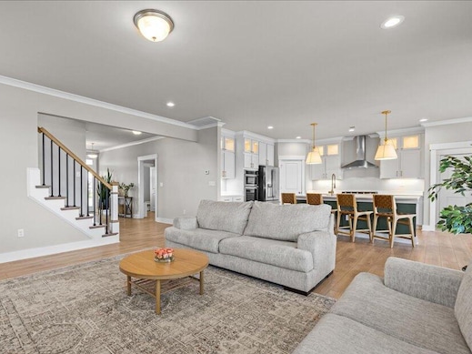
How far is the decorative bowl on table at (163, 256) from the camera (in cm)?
247.7
